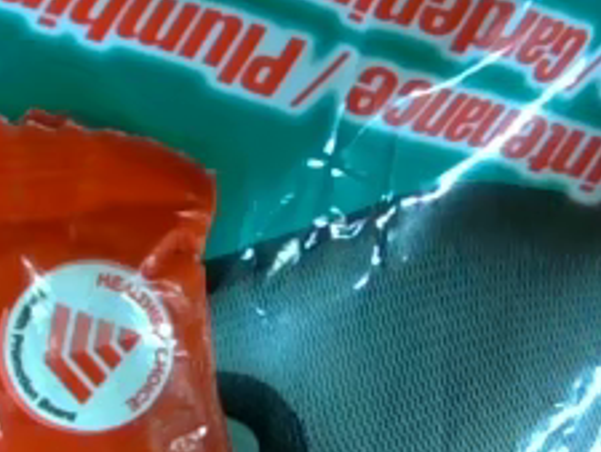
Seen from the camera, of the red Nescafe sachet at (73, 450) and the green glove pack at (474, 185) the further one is the green glove pack.
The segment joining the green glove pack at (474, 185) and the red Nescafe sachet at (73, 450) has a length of 2.0 in.
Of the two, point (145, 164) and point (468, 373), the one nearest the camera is point (145, 164).
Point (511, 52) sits 3.6 in from the camera.
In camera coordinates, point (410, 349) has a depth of 3.8 in.
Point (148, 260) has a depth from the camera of 2.8 in.
